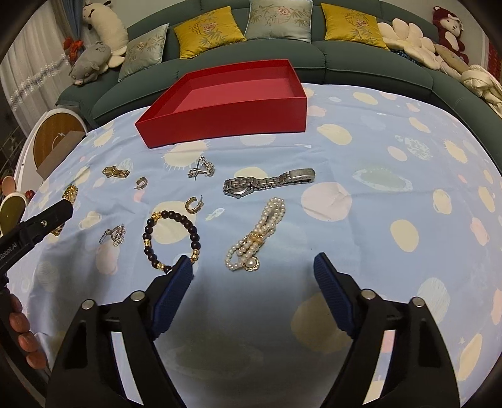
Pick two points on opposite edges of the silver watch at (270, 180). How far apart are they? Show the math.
Physical span ≈ 9.2 cm
Endpoints: (223, 190), (315, 172)
Span in the image = sqrt((315 - 223)^2 + (190 - 172)^2) = 94 px
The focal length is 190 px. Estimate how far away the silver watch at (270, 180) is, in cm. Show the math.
Distance from the camera = focal length * physical span / span in the image = 190 * 9.2 / 94 = 18.6 cm
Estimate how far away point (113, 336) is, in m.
0.109
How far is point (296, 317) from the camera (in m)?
0.113
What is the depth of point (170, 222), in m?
0.175
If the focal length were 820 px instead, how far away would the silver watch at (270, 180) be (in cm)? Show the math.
Distance from the camera = focal length * physical span / span in the image = 820 * 9.2 / 94 = 80.3 cm
